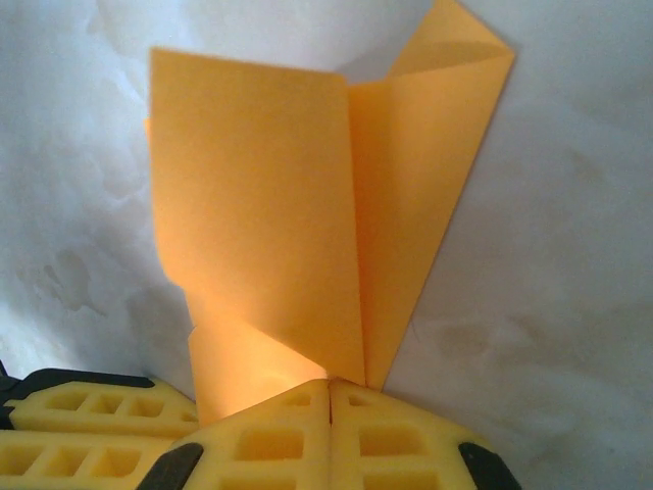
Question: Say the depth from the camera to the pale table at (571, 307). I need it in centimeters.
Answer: 5.9 centimeters

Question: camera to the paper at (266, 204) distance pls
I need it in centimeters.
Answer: 7.7 centimeters

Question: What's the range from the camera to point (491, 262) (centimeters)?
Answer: 6.4 centimeters

